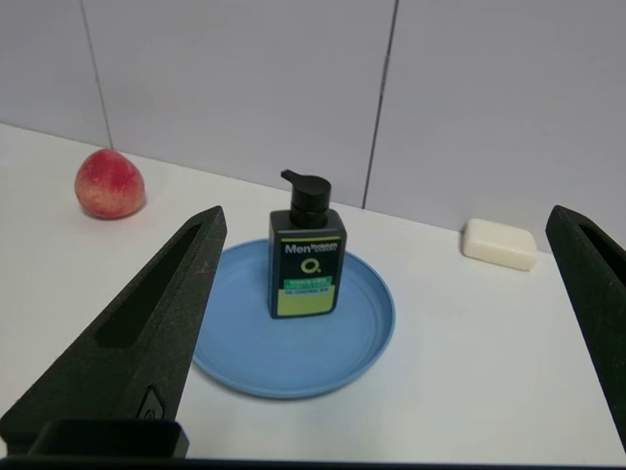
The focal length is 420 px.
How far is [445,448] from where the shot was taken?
0.314m

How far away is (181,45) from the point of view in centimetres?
56.2

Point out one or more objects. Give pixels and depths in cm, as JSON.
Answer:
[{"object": "plate", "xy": [266, 365], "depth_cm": 36.5}]

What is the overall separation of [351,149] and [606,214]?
1.080 feet

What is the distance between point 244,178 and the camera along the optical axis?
64.1 cm

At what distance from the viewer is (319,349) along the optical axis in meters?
0.382

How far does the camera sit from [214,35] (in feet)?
1.770

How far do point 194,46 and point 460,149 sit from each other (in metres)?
0.363

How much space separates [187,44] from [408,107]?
296 mm

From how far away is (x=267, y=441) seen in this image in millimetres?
314

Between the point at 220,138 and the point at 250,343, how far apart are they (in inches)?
13.44

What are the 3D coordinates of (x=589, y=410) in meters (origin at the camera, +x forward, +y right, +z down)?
(0.347, 0.242, 0.154)

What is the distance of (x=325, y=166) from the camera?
1.921 feet

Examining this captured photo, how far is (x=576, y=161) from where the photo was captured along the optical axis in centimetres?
47.0

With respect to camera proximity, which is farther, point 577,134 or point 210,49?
point 210,49

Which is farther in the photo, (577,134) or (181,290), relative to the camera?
(577,134)

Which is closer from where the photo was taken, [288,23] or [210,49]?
[288,23]

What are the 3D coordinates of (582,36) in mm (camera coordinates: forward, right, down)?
(405, 273, -201)
